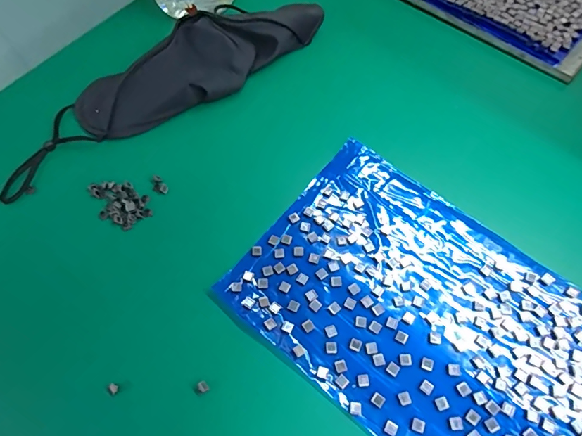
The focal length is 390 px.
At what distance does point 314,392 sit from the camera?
22.5 centimetres

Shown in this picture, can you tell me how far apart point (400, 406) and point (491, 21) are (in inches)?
12.54

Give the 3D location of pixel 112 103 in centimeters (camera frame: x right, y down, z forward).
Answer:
(-14.0, -8.9, 30.1)

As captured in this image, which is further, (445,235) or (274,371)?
(445,235)

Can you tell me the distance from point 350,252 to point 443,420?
0.108 meters

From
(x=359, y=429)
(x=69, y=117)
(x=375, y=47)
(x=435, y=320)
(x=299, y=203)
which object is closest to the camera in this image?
(x=359, y=429)

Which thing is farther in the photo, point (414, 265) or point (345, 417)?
point (414, 265)

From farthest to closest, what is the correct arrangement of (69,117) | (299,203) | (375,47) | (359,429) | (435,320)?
1. (375,47)
2. (69,117)
3. (299,203)
4. (435,320)
5. (359,429)

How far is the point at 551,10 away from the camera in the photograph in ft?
1.139

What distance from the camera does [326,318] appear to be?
0.243 metres

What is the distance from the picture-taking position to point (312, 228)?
27.1cm

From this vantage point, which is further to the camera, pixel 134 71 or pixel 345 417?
pixel 134 71

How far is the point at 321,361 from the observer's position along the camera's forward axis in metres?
0.233

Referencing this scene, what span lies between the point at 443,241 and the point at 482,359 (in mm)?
75

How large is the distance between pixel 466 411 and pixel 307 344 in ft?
0.308

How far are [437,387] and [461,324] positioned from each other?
0.041m

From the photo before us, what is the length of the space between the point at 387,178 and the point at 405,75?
0.651 ft

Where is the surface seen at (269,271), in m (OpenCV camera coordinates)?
(-0.014, 0.036, 0.257)

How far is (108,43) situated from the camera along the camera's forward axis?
371mm

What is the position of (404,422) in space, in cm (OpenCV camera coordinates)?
(6.2, 11.3, 21.8)

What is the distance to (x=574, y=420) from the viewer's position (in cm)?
22.0

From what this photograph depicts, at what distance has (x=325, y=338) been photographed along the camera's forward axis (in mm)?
238

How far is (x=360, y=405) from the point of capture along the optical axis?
0.222 meters
